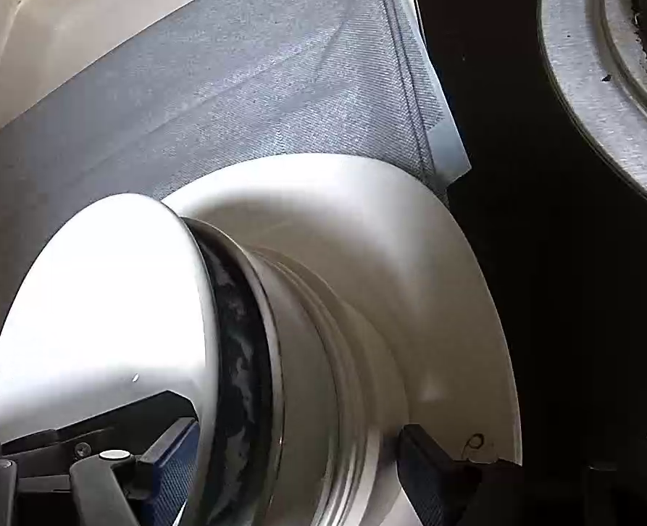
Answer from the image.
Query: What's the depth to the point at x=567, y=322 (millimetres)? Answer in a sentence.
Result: In this image, the depth of the point at x=567, y=322 is roughly 177 millimetres.
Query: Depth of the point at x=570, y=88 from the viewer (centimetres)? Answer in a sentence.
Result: From where the picture was taken, the point at x=570, y=88 is about 19.7 centimetres away.
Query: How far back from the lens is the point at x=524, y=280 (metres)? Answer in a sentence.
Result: The distance between the lens and the point at x=524, y=280 is 0.188 metres.
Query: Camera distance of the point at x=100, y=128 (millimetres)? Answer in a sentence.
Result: Seen from the camera, the point at x=100, y=128 lies at a depth of 332 millimetres.
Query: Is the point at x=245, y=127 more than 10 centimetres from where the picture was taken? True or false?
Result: True.
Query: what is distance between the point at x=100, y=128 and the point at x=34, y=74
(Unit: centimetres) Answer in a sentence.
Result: The point at x=100, y=128 and the point at x=34, y=74 sit about 17.2 centimetres from each other.
